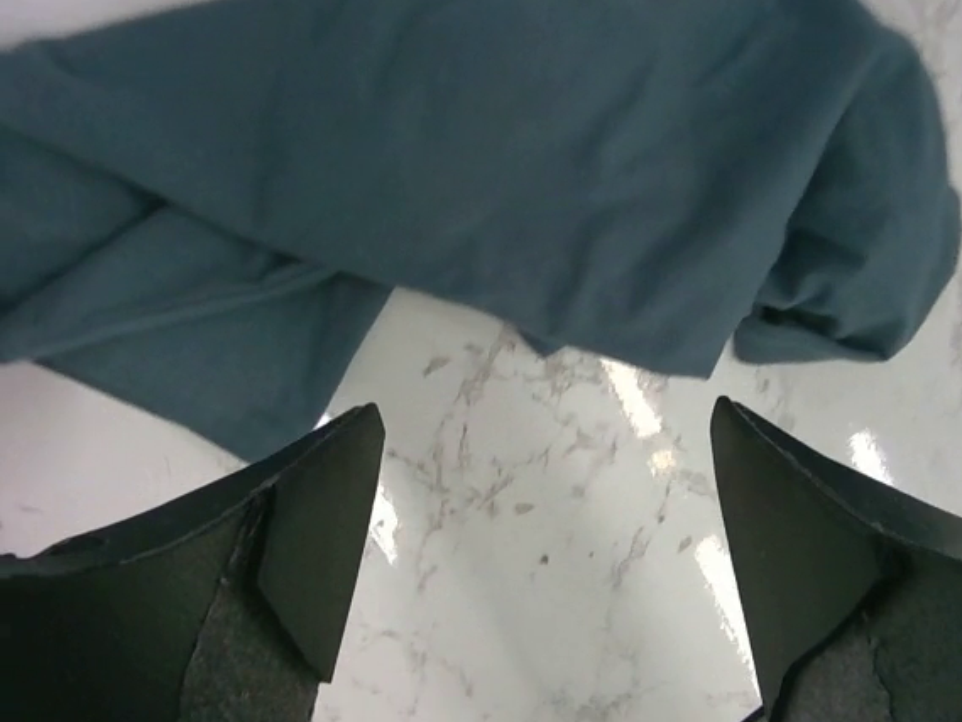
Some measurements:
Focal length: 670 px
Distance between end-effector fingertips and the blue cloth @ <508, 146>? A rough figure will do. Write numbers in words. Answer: Seven inches
